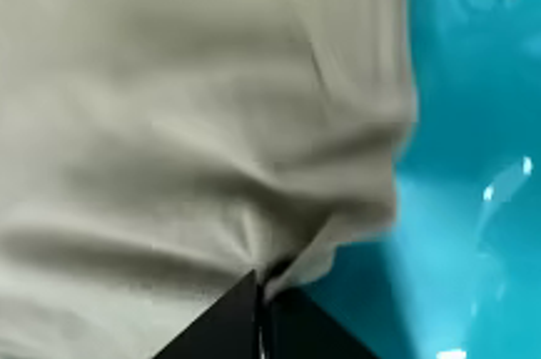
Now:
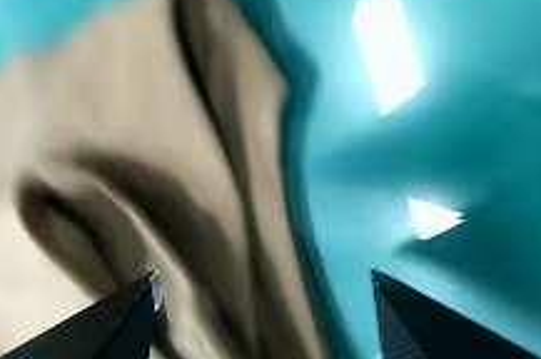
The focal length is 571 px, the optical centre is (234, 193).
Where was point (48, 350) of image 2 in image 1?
on the gripper
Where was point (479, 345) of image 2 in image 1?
on the gripper
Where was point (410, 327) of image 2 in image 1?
on the gripper
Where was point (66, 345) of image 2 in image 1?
on the gripper
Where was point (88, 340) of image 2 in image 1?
on the gripper
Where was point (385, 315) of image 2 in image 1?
on the gripper
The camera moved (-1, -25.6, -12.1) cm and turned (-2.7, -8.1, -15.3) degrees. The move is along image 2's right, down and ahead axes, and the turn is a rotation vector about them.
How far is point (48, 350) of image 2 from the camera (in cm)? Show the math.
In image 1: it moves with the camera, so can't triangulate
Estimated depth ≈ 11.5 cm
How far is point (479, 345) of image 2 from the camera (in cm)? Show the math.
In image 1: it moves with the camera, so can't triangulate
Estimated depth ≈ 11.5 cm
